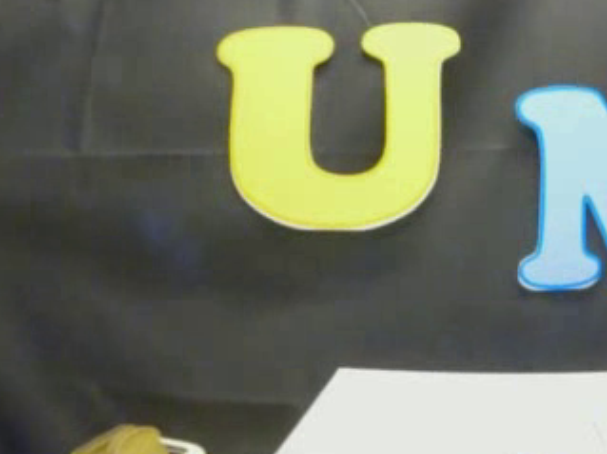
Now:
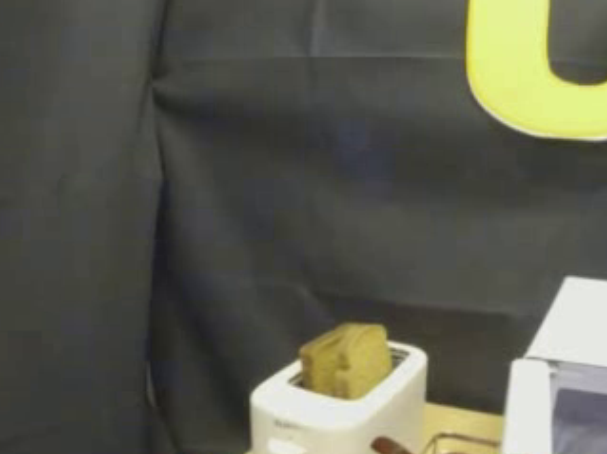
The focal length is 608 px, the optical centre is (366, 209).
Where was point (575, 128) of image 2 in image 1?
[340, 219]
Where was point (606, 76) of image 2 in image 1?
[369, 165]
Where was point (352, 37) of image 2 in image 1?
[120, 131]
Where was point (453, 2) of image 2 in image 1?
[218, 95]
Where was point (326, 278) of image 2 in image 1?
[112, 374]
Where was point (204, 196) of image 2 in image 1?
out of view
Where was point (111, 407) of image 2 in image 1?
out of view
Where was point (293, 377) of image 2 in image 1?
out of view
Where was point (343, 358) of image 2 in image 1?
out of view
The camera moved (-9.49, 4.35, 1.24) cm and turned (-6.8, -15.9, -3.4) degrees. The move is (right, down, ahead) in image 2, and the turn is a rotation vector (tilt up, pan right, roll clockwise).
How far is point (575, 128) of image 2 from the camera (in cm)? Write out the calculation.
In image 1: (340, 219)
Lens distortion: too large to triangulate
Estimated depth ≈ 82.7 cm
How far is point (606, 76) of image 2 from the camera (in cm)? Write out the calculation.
In image 1: (369, 165)
Lens distortion: too large to triangulate
Estimated depth ≈ 83.3 cm
